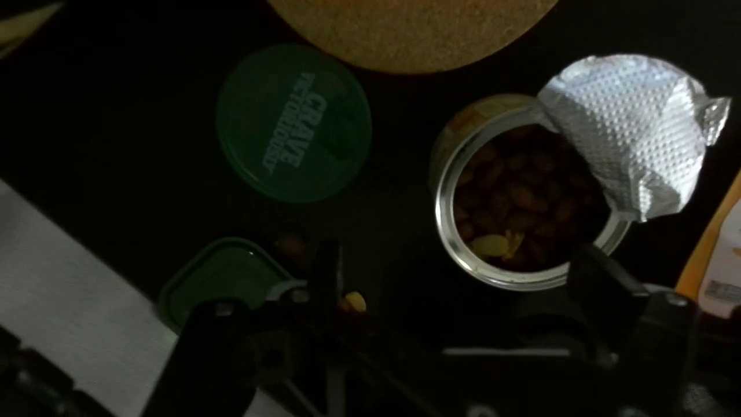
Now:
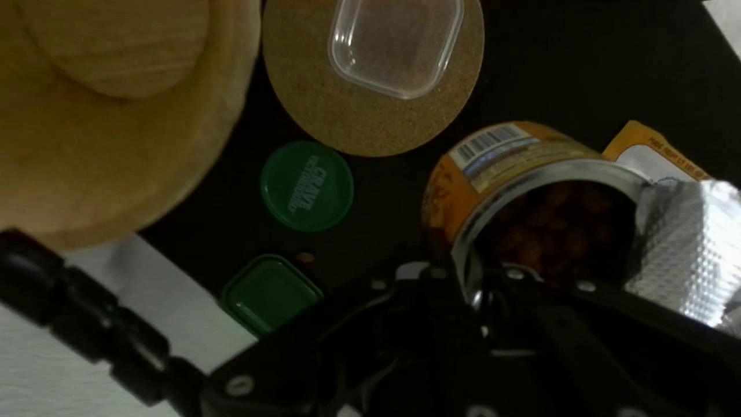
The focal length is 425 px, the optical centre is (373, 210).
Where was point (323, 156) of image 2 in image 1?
[322, 72]
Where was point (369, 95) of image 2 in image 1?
out of view
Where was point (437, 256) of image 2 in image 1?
on the gripper
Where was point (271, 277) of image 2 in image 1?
[236, 274]
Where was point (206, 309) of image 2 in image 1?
[135, 320]
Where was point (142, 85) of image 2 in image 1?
out of view
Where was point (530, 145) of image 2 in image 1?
moved
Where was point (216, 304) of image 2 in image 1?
[153, 312]
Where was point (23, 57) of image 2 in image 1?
out of view
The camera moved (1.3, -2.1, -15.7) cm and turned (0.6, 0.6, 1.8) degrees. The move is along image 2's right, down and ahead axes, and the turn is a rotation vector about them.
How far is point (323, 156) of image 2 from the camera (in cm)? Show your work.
Same point in image 1: (322, 72)
Lens distortion: small
With the camera's turn undone = (322, 72) rotated by (-0.6, -0.6, -1.8) degrees = (313, 78)
Shift in y = 78 - 156 = -78 px
Pixels from centre = 78 - 210 = -132 px
Depth = (focal length * move down - pixels from centre * move ahead) / shift = (425 * (-2.1) - (-132) * (-15.7)) / (-78) = (-892.5 - 2072.4) / (-78) = -2964.9 / (-78) = 38.0 cm
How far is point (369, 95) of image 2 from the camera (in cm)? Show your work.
Same point in image 1: out of view, so can't triangulate
Estimated depth ~ 35.8 cm
